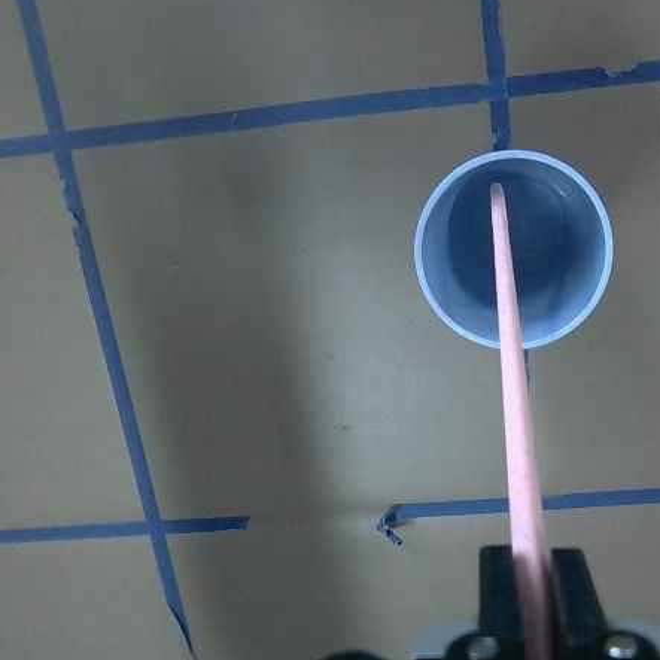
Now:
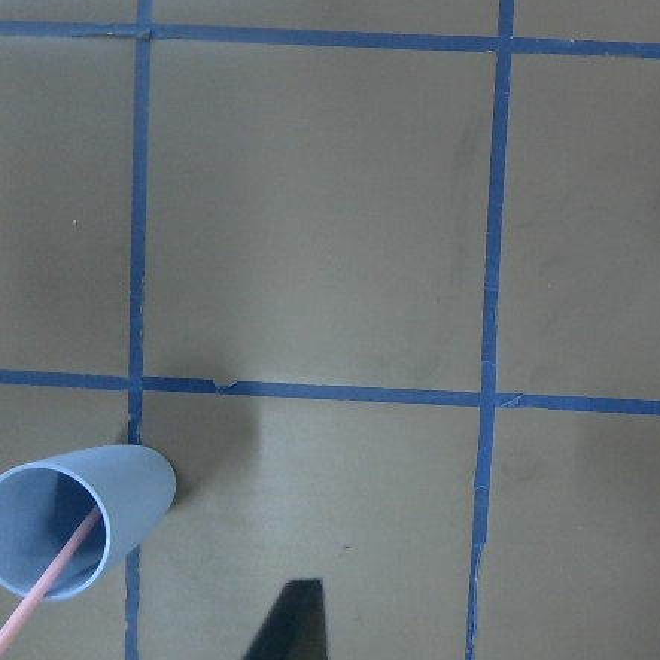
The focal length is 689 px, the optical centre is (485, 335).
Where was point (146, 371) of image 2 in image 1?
[511, 69]
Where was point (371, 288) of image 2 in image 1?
out of view
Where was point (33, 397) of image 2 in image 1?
[363, 131]
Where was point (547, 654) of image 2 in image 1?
out of view
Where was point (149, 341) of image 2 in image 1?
[512, 25]
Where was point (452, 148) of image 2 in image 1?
out of view
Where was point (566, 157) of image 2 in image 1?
out of view
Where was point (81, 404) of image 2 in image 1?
[428, 131]
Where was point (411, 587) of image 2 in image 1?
out of view
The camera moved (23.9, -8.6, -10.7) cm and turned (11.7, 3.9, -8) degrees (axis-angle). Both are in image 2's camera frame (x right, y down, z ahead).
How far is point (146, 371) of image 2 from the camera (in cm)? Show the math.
In image 1: (511, 69)
Lens distortion: small
Without the rotation = (511, 69) rotated by (-11.7, -3.9, 8) degrees = (489, 223)
Disparity in x = 489 − 146 = 343 px
Pixels from centre = 489 − 485 = 4 px
Depth = (focal length × move right − pixels from centre × move ahead) / disparity = (689 × 23.9 − 4 × (-10.7)) / 343 = (16467.1 − (-42.8)) / 343 = 16509.9 / 343 = 48.1 cm
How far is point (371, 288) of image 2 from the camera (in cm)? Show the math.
In image 1: out of view, so can't triangulate
Depth ≈ 47.3 cm
